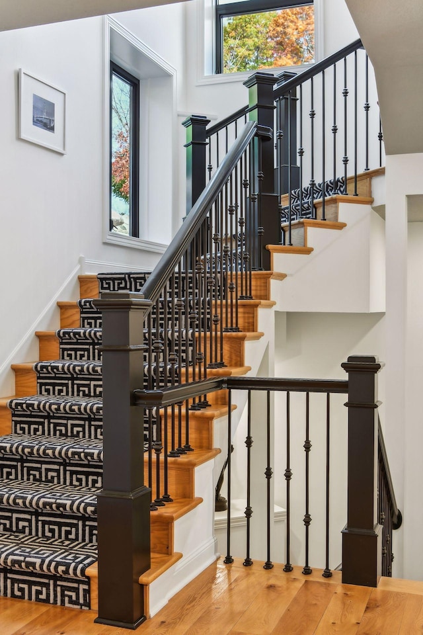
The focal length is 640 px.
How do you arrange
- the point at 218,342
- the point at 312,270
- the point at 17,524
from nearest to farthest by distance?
the point at 17,524
the point at 218,342
the point at 312,270

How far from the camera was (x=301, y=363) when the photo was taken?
5.60 metres

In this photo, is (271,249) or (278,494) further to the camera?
(278,494)

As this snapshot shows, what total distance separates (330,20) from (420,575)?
4870 millimetres

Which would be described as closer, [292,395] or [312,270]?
[312,270]

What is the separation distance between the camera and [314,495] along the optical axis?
555cm

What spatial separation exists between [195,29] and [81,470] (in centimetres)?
502

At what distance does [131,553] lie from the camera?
7.36 feet

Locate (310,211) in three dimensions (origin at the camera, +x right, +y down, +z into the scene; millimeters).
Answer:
(742, -796, 4820)

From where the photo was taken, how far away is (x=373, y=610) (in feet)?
7.66

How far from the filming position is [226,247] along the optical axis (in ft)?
11.0

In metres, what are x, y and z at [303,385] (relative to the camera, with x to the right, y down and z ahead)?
(0.38, 0.28, 2.69)

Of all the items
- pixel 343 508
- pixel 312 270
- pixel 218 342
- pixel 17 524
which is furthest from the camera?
pixel 343 508

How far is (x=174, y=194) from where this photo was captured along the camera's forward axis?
6.12 metres

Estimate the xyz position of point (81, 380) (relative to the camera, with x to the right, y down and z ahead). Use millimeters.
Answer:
(-715, 347, 3535)

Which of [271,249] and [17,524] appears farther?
[271,249]

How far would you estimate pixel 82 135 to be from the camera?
464 centimetres

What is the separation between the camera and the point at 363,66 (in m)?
5.84

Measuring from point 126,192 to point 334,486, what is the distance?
10.5 feet

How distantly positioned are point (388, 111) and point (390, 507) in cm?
223

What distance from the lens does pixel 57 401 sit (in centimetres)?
332

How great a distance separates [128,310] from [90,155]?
283 centimetres

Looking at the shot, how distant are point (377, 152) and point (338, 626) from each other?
4601 mm
